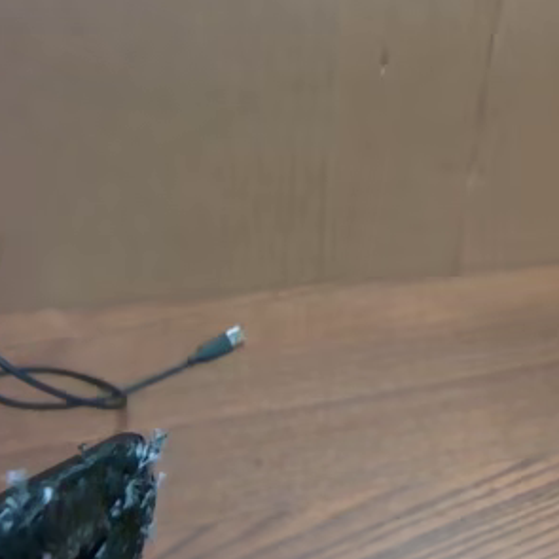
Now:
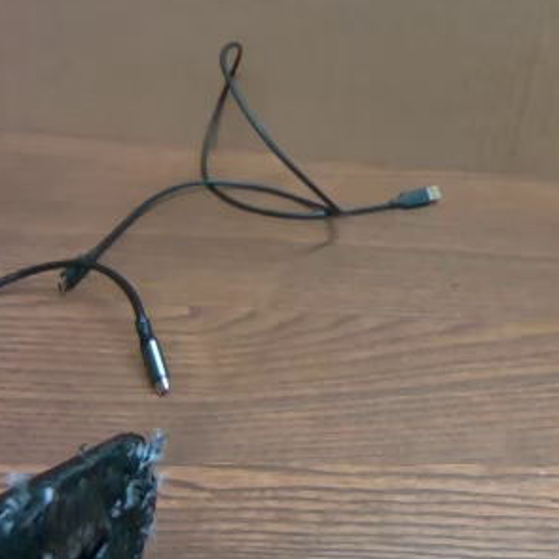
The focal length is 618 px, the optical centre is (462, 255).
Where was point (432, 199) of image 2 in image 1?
[235, 344]
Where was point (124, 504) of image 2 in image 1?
on the gripper
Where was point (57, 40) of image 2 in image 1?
out of view
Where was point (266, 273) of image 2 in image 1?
hidden
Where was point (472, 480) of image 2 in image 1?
out of view
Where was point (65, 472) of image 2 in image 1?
on the gripper
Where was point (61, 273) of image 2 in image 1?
out of view
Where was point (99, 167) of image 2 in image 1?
out of view
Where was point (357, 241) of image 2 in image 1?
[150, 424]
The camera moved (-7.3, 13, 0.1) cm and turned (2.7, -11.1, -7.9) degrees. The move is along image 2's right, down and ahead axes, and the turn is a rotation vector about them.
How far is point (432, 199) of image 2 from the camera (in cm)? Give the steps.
Match in image 1: (235, 344)
Lens distortion: small
With the camera's turn undone = (235, 344) rotated by (-2.7, 11.1, 7.9) degrees = (351, 346)
Parallax in y = 346 - 199 = 147 px
Pixels from centre = 346 - 255 = 91 px
Depth = (focal length * move down - pixels from centre * move ahead) / parallax = (618 * 13 - 91 * 0.1) / 147 = (8034 - 9.1) / 147 = 8024.9 / 147 = 54.6 cm
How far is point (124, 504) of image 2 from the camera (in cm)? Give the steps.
Match in image 1: it moves with the camera, so can't triangulate
Depth ~ 8.7 cm
